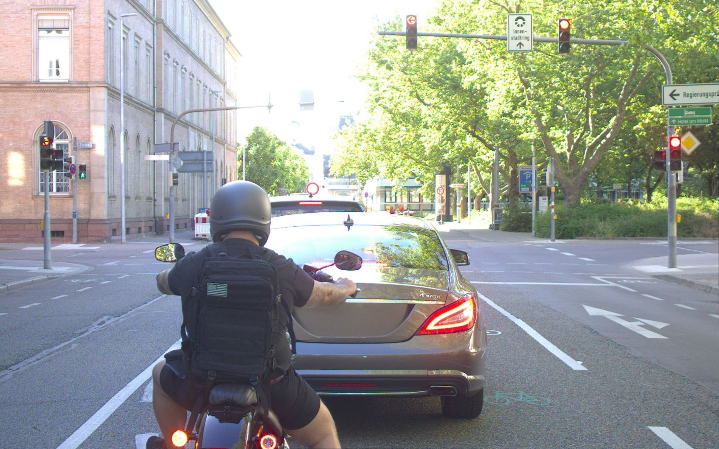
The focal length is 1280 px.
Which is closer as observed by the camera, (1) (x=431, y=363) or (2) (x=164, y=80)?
(1) (x=431, y=363)

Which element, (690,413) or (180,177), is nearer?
(690,413)

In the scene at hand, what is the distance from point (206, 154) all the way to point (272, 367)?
60.5 metres

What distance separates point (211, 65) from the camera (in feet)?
250

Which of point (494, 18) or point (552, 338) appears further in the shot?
point (494, 18)

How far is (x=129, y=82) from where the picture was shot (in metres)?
51.4

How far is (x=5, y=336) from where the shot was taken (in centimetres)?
1525

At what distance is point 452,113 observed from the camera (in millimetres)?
74120

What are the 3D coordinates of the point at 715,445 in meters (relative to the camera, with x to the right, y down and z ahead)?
(2.30, 1.44, 8.24)

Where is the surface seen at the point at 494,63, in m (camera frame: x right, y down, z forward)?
(6.20, -7.00, 57.77)

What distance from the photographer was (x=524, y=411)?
9451 mm

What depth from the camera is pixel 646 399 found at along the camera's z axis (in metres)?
10.1

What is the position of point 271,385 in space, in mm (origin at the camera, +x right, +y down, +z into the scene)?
(-332, 636, 4971)

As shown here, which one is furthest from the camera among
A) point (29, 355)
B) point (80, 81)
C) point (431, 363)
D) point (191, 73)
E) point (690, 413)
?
point (191, 73)

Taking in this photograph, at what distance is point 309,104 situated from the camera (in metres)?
51.9

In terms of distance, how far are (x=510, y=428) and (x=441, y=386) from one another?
40.1 inches

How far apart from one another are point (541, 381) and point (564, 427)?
2.31 meters

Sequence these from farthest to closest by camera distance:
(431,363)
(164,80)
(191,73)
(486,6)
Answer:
(191,73)
(164,80)
(486,6)
(431,363)

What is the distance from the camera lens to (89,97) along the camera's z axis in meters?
48.3

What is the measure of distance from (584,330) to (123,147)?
3749 centimetres

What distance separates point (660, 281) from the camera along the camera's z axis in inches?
1042

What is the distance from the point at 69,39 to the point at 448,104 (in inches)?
1118

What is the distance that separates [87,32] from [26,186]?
6232mm
